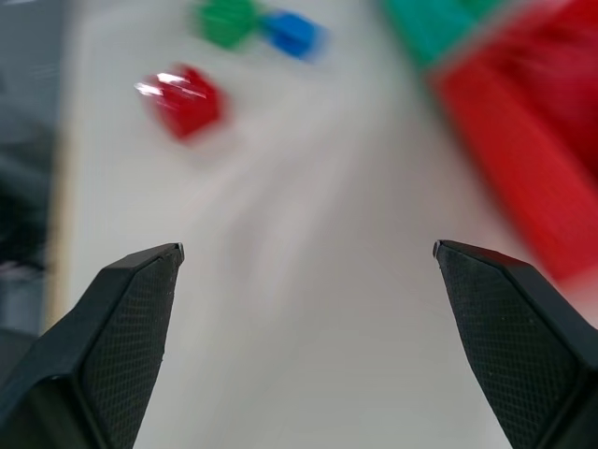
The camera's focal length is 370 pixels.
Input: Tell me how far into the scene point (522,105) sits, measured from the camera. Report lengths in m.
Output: 0.160
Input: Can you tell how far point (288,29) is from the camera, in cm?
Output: 23.7
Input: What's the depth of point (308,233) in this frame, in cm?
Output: 18.1
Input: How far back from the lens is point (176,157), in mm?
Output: 206
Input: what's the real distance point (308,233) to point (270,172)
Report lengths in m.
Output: 0.043
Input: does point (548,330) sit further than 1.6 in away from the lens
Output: yes
